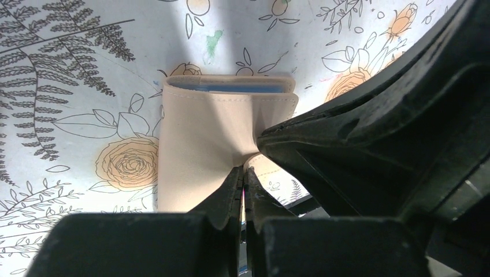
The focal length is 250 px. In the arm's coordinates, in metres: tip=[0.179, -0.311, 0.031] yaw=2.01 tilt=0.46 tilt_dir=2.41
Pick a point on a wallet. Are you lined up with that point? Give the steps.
Wallet: at (222, 109)
Going straight down, the gripper lands at: (229, 150)
Offset right in the image ~ -0.008 m
Offset up in the image ~ 0.042 m
Image right, in the arm's axes = (cos(yaw), sin(yaw)) = (cos(2.01), sin(2.01)) = (-0.425, 0.905)
Image up, in the arm's axes = (-sin(yaw), cos(yaw)) = (-0.905, -0.425)
Move = offset right * image right + offset up * image up = -0.008 * (-0.425, 0.905) + 0.042 * (-0.905, -0.425) = (-0.035, -0.025) m
Target = tip + move = (0.179, -0.311) + (-0.035, -0.025) = (0.144, -0.336) m
Distance to move = sqrt((-0.035)**2 + (-0.025)**2) = 0.043 m
Lined up (within 0.02 m)? 0.043 >= 0.02, so no
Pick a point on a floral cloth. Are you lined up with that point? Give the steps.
Floral cloth: at (91, 51)
Going straight down, the gripper lands at: (229, 150)
Offset right in the image ~ -0.057 m
Offset up in the image ~ 0.074 m
Image right, in the arm's axes = (cos(yaw), sin(yaw)) = (cos(2.01), sin(2.01)) = (-0.425, 0.905)
Image up, in the arm's axes = (-sin(yaw), cos(yaw)) = (-0.905, -0.425)
Move = offset right * image right + offset up * image up = -0.057 * (-0.425, 0.905) + 0.074 * (-0.905, -0.425) = (-0.043, -0.083) m
Target = tip + move = (0.179, -0.311) + (-0.043, -0.083) = (0.136, -0.394) m
Distance to move = sqrt((-0.043)**2 + (-0.083)**2) = 0.093 m
Lined up (within 0.02 m)? 0.093 >= 0.02, so no
